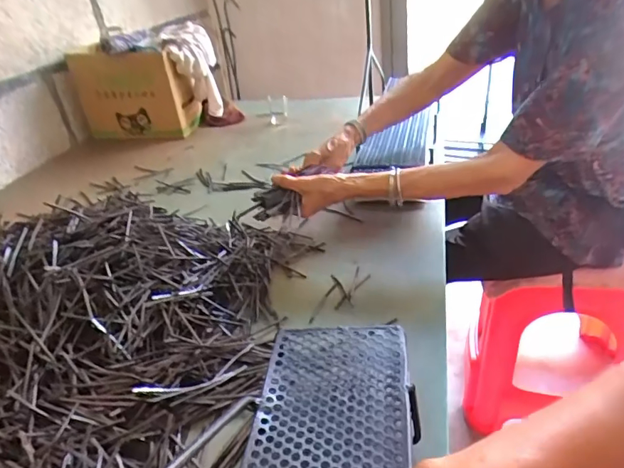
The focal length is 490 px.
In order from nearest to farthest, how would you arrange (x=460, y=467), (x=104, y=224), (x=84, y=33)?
(x=460, y=467) → (x=104, y=224) → (x=84, y=33)

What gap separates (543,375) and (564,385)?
59mm

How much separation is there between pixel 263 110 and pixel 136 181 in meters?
0.476

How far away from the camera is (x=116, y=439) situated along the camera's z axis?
1.753 ft

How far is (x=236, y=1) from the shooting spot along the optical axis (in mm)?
2126

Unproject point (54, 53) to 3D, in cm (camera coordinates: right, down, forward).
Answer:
(-75.2, -52.9, 149.4)

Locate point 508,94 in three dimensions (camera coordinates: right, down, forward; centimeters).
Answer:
(99.5, -70.4, 240.3)

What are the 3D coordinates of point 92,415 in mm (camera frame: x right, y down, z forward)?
(-243, 201, 562)

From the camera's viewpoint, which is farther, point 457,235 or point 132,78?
point 132,78

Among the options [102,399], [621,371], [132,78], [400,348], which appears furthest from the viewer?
[132,78]

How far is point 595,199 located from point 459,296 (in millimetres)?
648

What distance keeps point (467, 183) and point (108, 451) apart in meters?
0.590

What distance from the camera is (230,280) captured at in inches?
30.06

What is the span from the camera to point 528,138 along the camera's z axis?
2.256ft

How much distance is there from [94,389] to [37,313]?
161 mm

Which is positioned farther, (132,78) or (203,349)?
(132,78)

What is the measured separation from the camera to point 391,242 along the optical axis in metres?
0.892

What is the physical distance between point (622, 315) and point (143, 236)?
951 mm

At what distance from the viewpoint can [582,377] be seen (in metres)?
1.308

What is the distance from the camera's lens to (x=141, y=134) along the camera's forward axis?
1.529m

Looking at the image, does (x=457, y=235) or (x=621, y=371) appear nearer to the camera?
(x=621, y=371)

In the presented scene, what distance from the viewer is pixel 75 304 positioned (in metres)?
0.703

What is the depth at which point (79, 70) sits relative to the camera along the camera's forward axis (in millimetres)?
1419
